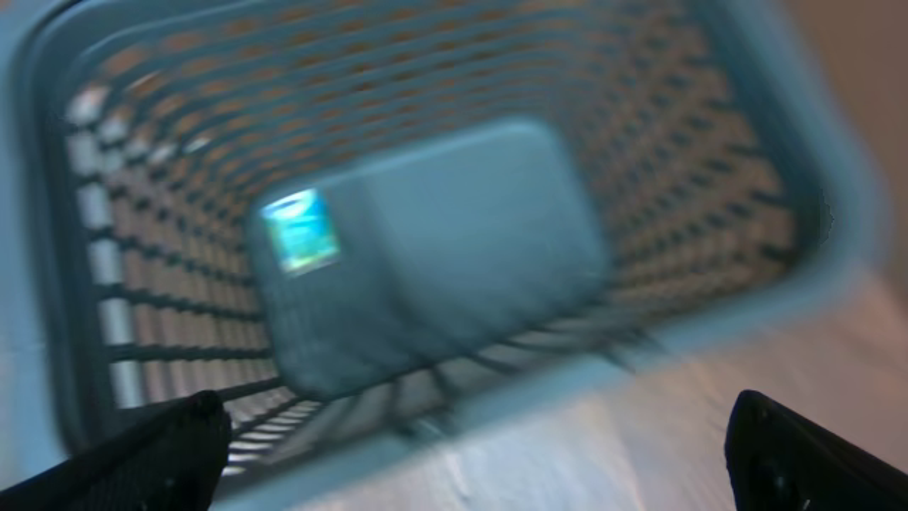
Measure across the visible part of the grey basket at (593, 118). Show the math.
Physical size ≈ 42.3 cm
Edges: (36, 252), (864, 252)
Size in pixels = 864 - 36 = 828 px
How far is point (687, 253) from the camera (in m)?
0.383
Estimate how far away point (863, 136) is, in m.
0.530
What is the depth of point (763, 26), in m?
0.280
